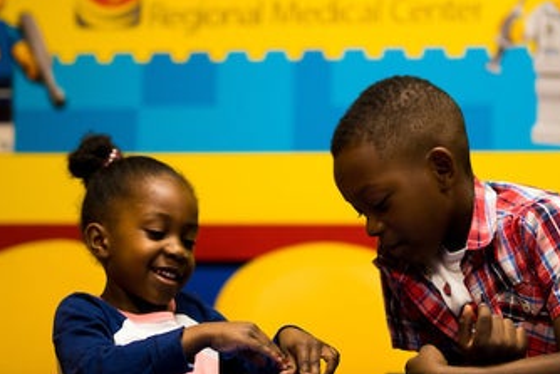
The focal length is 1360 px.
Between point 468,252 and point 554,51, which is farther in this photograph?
point 554,51

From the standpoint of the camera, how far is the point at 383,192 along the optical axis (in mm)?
2039

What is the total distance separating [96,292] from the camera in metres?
3.25

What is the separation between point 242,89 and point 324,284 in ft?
2.16

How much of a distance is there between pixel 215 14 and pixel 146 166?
43.6 inches

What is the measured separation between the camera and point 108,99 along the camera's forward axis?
12.0ft

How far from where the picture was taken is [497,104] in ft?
11.2

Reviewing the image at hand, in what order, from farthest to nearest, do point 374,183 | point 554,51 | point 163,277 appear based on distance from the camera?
point 554,51
point 163,277
point 374,183

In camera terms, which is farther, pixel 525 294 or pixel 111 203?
pixel 111 203

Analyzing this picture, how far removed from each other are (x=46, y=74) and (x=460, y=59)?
112 centimetres

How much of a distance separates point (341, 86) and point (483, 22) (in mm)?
401

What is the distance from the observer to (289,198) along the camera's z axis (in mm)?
3524

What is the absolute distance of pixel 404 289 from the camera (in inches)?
88.8

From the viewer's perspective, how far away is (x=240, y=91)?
3582mm

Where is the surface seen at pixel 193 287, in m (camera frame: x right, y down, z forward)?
(-0.22, 0.26, 3.57)

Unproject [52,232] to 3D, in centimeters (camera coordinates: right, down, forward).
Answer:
(-60, 12, 365)

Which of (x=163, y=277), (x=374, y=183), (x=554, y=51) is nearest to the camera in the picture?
(x=374, y=183)

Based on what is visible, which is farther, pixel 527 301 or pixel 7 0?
pixel 7 0

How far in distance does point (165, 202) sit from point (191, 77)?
3.71 feet

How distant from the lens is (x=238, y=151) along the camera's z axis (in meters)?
3.58

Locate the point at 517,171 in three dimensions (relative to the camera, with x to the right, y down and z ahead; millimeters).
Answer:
(593, -38, 3394)

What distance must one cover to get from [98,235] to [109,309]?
0.28 metres

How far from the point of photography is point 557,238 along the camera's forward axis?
2.07 m
